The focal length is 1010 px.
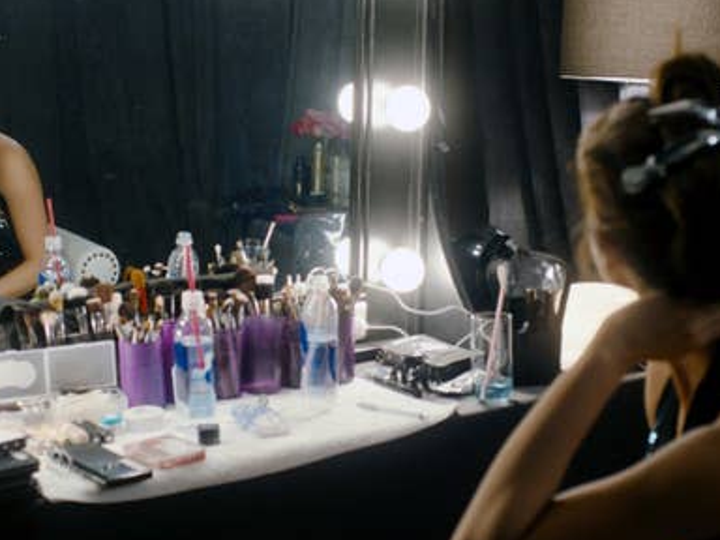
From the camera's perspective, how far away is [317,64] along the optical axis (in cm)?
210

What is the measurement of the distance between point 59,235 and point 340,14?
74 centimetres

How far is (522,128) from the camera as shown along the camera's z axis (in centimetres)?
233

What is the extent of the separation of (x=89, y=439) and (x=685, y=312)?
0.97m

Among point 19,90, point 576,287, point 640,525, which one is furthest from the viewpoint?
point 576,287

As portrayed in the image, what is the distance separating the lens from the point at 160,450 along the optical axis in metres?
1.59

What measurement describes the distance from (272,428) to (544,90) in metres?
1.08

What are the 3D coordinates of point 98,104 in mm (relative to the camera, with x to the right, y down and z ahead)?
(-463, -294, 1832)

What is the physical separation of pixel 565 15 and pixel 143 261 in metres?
1.04

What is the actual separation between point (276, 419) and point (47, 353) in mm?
398

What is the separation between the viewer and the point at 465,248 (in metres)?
2.05

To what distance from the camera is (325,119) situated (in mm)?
2131

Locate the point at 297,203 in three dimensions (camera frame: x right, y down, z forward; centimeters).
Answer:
(-13, -14, 211)

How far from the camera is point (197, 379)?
5.79ft

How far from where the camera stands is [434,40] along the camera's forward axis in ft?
7.23

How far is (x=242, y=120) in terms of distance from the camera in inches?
79.1

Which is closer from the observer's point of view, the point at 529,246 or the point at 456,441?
the point at 456,441

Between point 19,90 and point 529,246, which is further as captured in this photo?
point 529,246

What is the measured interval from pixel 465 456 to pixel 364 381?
28 cm

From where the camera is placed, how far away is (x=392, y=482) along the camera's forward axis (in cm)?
178

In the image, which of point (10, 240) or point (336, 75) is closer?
point (10, 240)

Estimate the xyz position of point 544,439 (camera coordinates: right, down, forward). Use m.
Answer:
(0.21, 0.19, 1.13)

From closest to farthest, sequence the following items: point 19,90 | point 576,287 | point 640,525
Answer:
point 640,525
point 19,90
point 576,287
